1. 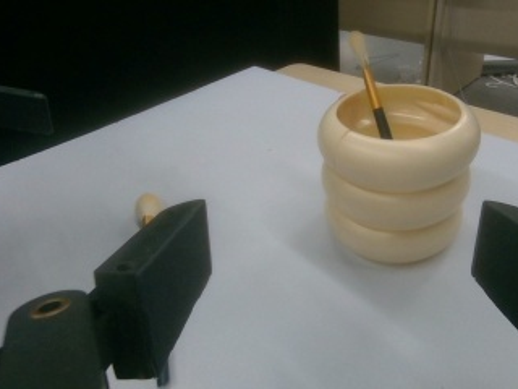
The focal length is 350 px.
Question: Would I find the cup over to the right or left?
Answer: right

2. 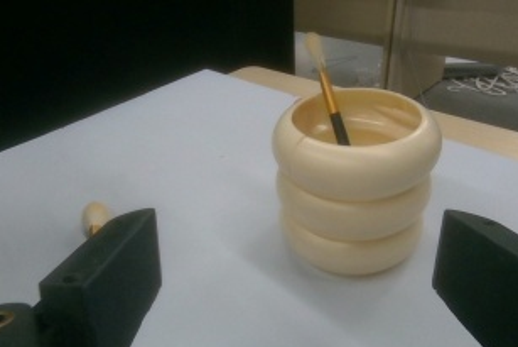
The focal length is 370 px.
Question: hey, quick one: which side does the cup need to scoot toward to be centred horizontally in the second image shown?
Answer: left

